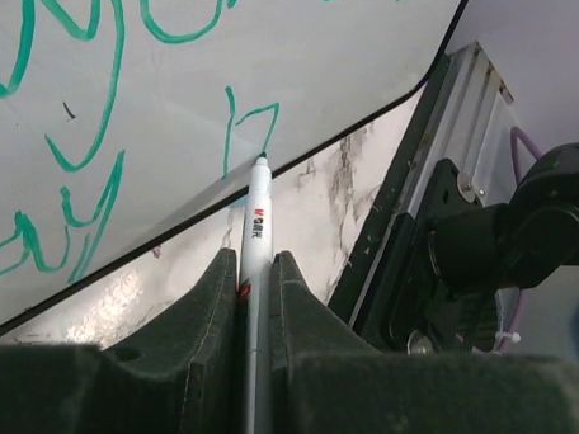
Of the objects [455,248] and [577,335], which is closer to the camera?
[455,248]

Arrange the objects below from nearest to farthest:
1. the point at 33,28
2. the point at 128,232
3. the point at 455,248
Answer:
the point at 33,28 → the point at 128,232 → the point at 455,248

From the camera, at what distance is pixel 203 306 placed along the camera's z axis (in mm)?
102

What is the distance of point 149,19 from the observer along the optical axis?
0.120 metres

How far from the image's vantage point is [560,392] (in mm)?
34

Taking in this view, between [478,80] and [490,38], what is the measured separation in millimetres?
51

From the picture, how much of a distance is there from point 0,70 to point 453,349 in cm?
36.1

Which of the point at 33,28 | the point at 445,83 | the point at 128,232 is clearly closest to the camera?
the point at 33,28

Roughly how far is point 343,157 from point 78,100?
25.6cm

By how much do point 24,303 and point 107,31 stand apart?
0.348 ft

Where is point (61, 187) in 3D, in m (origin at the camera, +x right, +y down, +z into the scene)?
(-0.066, -0.009, 0.141)

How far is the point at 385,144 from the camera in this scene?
0.404 metres

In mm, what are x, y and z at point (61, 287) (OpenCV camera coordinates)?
(-83, 26, 180)

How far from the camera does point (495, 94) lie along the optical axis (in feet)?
1.947

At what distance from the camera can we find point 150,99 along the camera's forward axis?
0.140 m

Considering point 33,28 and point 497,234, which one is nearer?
point 33,28

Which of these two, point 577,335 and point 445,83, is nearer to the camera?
point 445,83

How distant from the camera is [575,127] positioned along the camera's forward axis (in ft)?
1.993

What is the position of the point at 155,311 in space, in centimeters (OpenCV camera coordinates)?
(-6.3, 4.4, 23.2)

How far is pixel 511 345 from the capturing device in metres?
0.458

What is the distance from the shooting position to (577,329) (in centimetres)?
57.6

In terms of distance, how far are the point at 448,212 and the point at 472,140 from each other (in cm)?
13.0

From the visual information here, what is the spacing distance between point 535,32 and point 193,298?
0.575m
